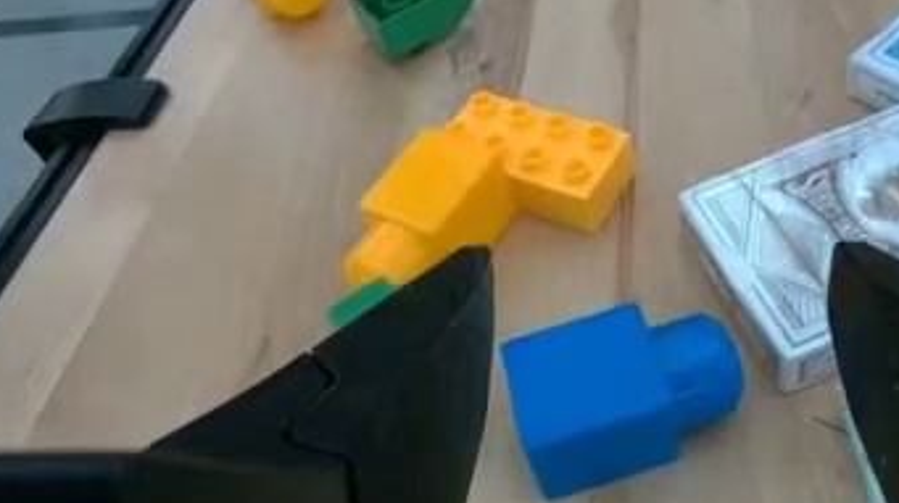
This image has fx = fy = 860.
If the photo is trimmed a little at a time from the top, which of the yellow brick at <568, 156> or the green brick at <409, 6> gets cut off first? Answer: the green brick
Sorting the image centre and the blue brick at <620, 385> by x descending, which comes first, the object or the centre? Answer: the object
If this picture were rotated 180 degrees, would the green brick at <409, 6> end up to the right or left of the blue brick at <620, 385>? Answer: right
Should someone who says the green brick at <409, 6> appears left of the gripper in the wrist camera view be corrected? Answer: no
Towing the green brick at <409, 6> and the blue brick at <620, 385> away from the lens together, is the green brick at <409, 6> the trailing one? Answer: no
